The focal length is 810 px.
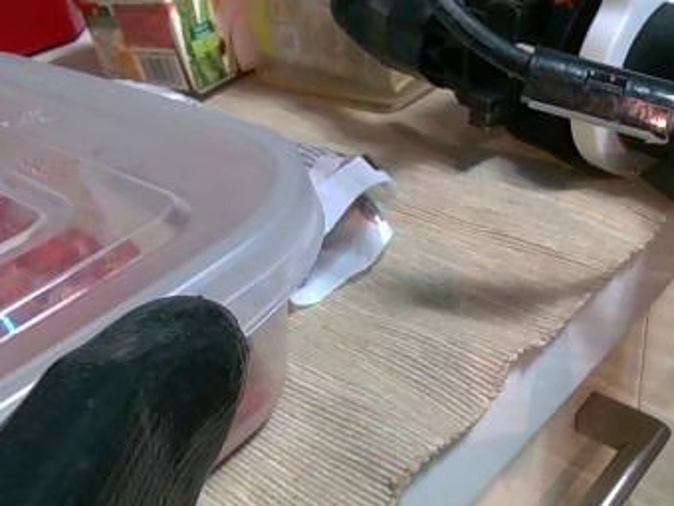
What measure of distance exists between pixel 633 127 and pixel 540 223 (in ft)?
0.223

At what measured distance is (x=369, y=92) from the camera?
0.309 m

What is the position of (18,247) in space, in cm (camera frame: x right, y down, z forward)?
(-6.4, -0.1, 17.2)

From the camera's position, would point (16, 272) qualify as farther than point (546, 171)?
No

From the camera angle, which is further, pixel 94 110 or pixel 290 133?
pixel 290 133

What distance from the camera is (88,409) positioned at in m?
0.068

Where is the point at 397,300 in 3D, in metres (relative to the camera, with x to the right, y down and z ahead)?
(0.016, 0.013, 0.213)

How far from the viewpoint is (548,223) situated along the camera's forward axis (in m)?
0.231

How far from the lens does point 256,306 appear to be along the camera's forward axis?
0.475 feet

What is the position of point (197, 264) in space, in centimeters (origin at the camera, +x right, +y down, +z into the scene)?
(-2.4, 0.2, 14.2)

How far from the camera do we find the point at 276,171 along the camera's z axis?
0.526 ft

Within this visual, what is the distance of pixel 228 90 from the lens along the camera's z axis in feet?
1.132

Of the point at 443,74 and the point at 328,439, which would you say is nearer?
the point at 328,439

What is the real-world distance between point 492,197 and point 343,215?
2.23 inches

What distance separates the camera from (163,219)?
6.48 inches

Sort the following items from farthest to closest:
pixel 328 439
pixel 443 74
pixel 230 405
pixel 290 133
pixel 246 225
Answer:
pixel 290 133 > pixel 443 74 > pixel 328 439 > pixel 246 225 > pixel 230 405

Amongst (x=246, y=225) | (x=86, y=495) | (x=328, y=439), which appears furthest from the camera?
(x=328, y=439)

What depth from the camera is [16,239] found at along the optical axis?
174 millimetres

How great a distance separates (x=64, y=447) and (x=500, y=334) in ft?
0.482

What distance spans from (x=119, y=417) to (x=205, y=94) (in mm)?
288

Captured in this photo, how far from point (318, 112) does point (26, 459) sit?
0.856ft

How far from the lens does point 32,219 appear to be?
18.0 cm
